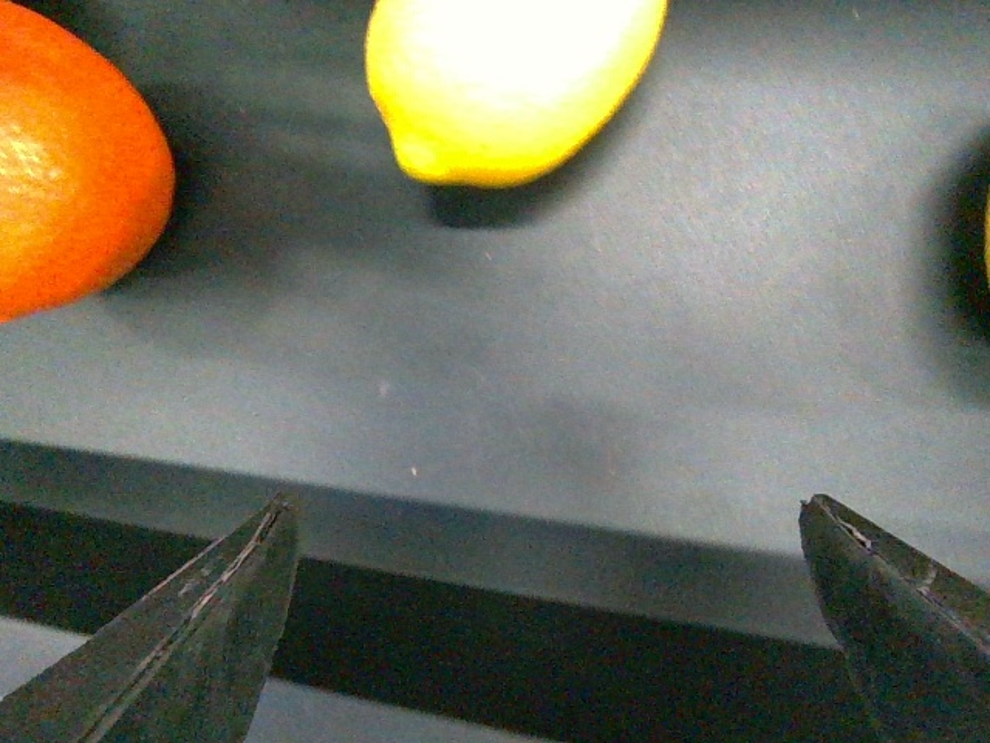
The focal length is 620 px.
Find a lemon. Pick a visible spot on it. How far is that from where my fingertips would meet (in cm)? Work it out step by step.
Where the fingertips would meet: at (543, 517), depth ≈ 10.0 cm
Lemon: at (512, 78), depth ≈ 14.2 cm
Ahead = object depth - fingertip depth = 14.2 - 10.0 = 4.2 cm
Right of the fingertips ≈ -0.4 cm
Down from the fingertips ≈ -9.2 cm
Total distance = sqrt(ahead^2 + right^2 + down^2) = sqrt(4.2^2 + (-0.4)^2 + (-9.2)^2) = 10.1 cm
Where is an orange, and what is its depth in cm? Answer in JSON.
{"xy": [68, 155], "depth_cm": 15.8}
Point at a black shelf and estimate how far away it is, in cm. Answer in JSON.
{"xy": [650, 372], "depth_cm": 19.6}
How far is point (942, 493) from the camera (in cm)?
18.3
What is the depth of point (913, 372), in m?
0.182
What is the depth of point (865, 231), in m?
0.182
